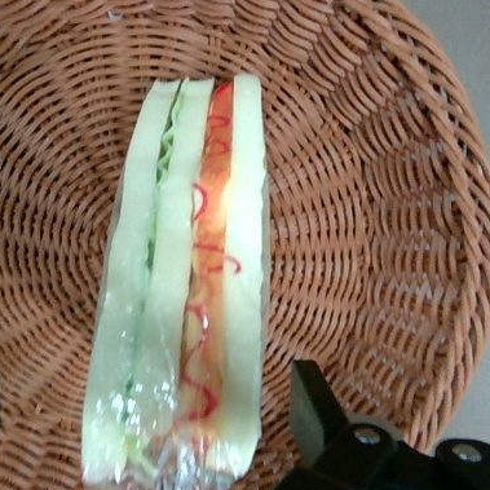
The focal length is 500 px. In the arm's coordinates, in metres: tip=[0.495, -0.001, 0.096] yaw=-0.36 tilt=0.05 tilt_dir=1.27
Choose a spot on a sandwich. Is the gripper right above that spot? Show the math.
Sandwich: pixel (185, 296)
Where the gripper would land: (177, 372)
Gap right in the picture ≈ 0.004 m
Gap up in the picture ≈ 0.027 m
Picture right, in the arm's axes = (cos(yaw), sin(yaw)) = (cos(-0.36), sin(-0.36)) = (0.936, -0.352)
Picture up, in the arm's axes = (-sin(yaw), cos(yaw)) = (0.352, 0.936)
Move = gap right × picture right + gap up × picture up = 0.004 × (0.936, -0.352) + 0.027 × (0.352, 0.936) = (0.013, 0.024) m
Target = tip + move = (0.495, -0.001) + (0.013, 0.024) = (0.508, 0.023) m
Distance to move = √(0.013² + 0.024²) = 0.027 m
Lined up (within 0.02 m)? 0.027 ≥ 0.02, so no
